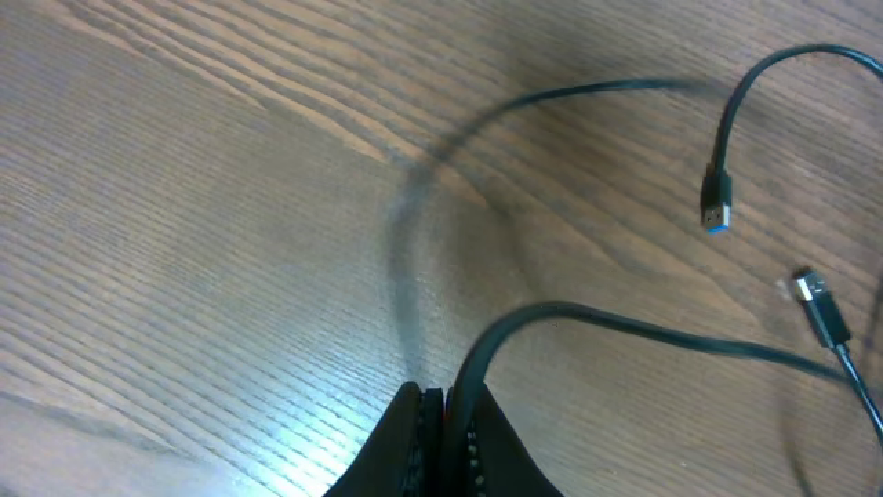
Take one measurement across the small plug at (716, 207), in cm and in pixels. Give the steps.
Physical span ~ 3.3 cm
Opposite edges: (716, 173), (716, 231)
Span in pixels = 231 - 173 = 58 px
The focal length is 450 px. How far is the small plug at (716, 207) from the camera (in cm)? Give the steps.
Depth = focal length * physical span / span in pixels = 450 * 3.3 / 58 = 25.6 cm
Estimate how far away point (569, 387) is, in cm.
23.4
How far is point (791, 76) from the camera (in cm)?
25.9
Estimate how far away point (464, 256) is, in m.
0.240
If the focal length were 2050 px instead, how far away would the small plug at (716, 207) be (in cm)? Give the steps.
Depth = focal length * physical span / span in pixels = 2050 * 3.3 / 58 = 116.6 cm
